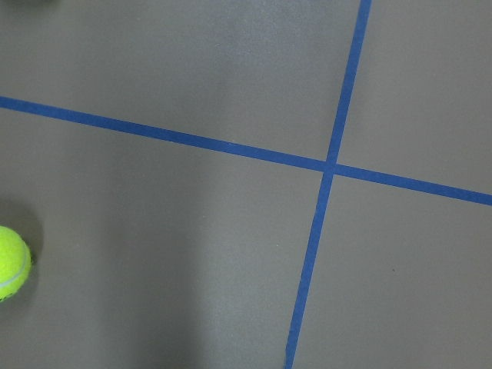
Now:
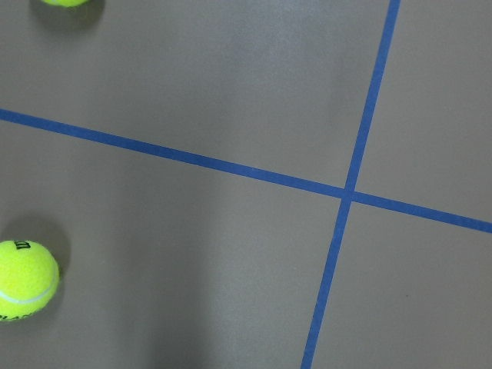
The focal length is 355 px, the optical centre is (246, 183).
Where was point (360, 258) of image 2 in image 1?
[344, 233]
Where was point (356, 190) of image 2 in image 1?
[338, 162]
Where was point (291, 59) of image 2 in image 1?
[267, 27]
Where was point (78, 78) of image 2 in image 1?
[42, 53]
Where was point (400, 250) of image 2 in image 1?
[386, 223]
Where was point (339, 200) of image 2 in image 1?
[321, 173]
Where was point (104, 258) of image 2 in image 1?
[79, 241]
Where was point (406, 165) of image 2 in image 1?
[389, 135]
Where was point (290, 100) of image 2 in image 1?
[267, 70]
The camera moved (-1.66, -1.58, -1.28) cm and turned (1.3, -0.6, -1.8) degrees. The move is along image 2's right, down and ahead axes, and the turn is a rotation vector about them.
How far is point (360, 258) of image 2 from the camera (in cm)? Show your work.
Match in image 1: (344, 233)
Lens distortion: small
Corrected for the turn = (344, 233) rotated by (-1.3, 0.6, 1.8) degrees = (347, 245)
Parallax in x = 347 - 360 = -13 px
Pixels from centre = 347 - 246 = 101 px
Depth = (focal length × move right - pixels from centre × move ahead) / parallax = (355 × (-1.66) - 101 × (-1.28)) / (-13) = (-589.3 - (-129.28)) / (-13) = -460.02 / (-13) = 35.4 cm
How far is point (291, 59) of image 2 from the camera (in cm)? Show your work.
Match in image 1: (267, 27)
Lens distortion: small
Corrected for the turn = (267, 27) rotated by (-1.3, 0.6, 1.8) degrees = (275, 37)
Parallax in y = 37 - 59 = -22 px
Pixels from centre = 37 - 183 = -146 px
Depth = (focal length × move down - pixels from centre × move ahead) / parallax = (355 × (-1.58) - (-146) × (-1.28)) / (-22) = (-560.9 - 186.88) / (-22) = -747.78 / (-22) = 34.0 cm
